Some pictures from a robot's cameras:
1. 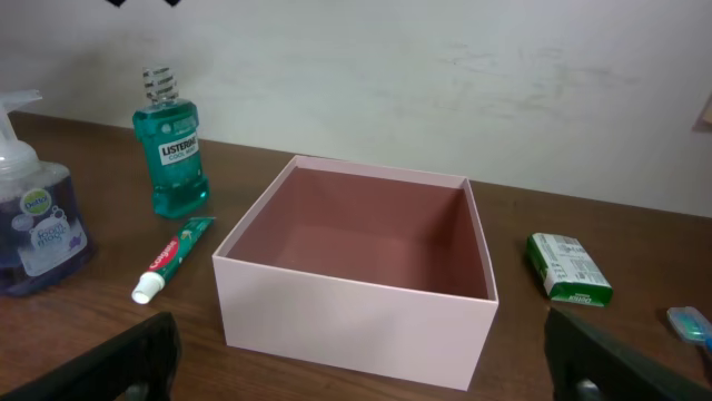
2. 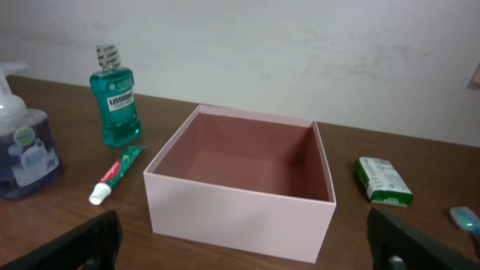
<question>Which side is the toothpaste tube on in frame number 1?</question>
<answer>left</answer>
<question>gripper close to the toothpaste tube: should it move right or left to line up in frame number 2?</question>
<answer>left</answer>
